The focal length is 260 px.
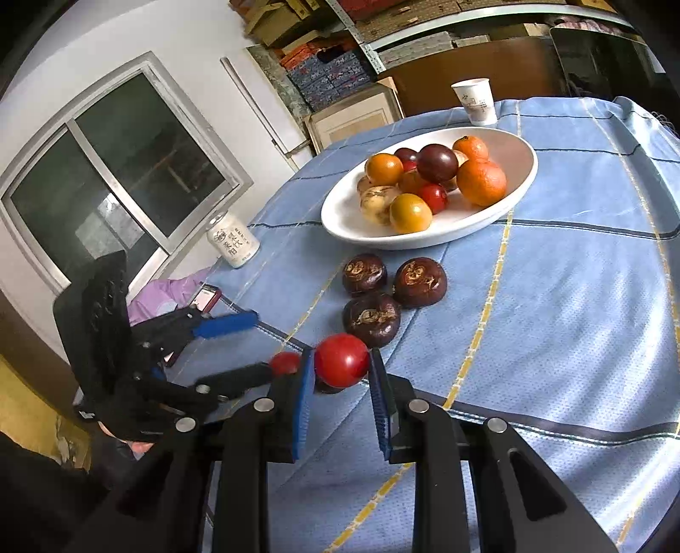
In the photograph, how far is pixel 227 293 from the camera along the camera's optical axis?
38.6 cm

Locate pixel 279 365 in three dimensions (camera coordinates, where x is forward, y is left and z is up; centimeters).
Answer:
(18.7, 4.6, -5.6)

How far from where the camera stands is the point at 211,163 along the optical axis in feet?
4.088

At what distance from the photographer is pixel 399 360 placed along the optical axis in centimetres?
17.1

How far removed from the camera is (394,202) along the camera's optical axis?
216 millimetres

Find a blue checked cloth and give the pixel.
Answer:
[573,297]

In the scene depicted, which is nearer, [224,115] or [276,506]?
[276,506]

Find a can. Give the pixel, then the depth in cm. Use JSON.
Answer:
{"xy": [233, 238], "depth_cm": 39.0}

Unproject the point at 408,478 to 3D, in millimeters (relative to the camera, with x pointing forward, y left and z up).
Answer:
(111, -36, -101)

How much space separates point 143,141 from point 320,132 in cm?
108.2

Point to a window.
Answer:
(114,179)

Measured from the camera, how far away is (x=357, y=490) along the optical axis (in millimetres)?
117

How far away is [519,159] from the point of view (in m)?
0.205

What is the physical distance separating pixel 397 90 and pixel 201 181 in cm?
117.0

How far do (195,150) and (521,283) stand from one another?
5.233ft

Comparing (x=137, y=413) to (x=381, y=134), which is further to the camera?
(x=381, y=134)

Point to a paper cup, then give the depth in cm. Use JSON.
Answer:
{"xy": [475, 101], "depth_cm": 31.9}

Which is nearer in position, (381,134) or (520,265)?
(520,265)

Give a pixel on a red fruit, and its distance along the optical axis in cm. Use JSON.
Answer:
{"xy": [341, 360], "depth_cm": 11.3}

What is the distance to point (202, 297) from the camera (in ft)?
1.356

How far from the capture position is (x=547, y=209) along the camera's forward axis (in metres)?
0.176

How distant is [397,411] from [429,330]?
0.103m
